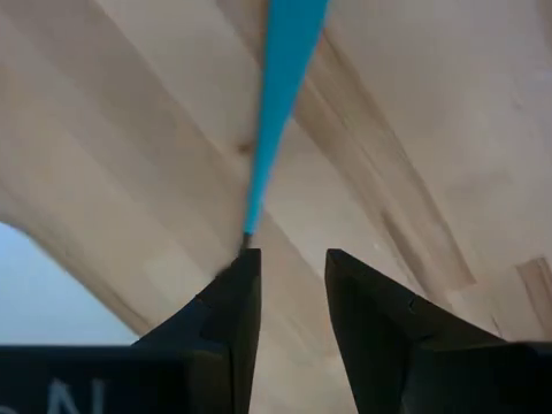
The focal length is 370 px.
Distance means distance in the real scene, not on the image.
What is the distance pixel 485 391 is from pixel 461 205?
4.62 inches

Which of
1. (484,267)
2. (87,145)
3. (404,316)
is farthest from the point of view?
(484,267)

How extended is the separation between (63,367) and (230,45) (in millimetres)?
113

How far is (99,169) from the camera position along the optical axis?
15.1 cm

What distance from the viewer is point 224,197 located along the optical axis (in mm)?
154

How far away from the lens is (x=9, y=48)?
5.02 inches

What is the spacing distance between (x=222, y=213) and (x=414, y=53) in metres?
0.093

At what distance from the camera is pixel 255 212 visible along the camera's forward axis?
0.156 m

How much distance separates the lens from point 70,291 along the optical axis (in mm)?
183

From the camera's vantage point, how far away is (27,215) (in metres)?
0.164

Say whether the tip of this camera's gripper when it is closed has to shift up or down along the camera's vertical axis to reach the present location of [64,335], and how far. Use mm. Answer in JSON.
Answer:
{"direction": "down", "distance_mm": 51}

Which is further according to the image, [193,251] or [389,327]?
[193,251]

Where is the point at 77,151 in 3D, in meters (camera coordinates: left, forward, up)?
(0.079, 0.147, 0.022)

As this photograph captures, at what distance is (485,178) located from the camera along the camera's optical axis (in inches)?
5.66

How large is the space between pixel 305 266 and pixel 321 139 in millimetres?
61

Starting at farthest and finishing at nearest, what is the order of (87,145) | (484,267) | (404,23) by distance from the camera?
(484,267), (87,145), (404,23)

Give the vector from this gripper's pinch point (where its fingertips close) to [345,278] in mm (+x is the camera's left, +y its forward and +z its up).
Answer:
(-9, -19, 1)

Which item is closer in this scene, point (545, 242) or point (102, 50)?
point (102, 50)

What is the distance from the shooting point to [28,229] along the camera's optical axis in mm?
168

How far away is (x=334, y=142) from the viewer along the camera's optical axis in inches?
5.49

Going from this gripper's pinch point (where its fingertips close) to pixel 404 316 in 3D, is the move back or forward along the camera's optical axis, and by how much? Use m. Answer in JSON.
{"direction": "back", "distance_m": 0.041}

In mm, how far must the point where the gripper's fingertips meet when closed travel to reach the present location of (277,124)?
56

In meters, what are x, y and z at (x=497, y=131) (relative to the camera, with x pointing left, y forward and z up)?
(-0.079, 0.134, 0.027)

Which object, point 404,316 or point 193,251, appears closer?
point 404,316

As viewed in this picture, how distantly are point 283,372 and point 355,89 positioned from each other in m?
0.158

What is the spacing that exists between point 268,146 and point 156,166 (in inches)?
1.80

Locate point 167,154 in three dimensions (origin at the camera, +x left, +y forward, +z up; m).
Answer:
(0.043, 0.146, 0.020)
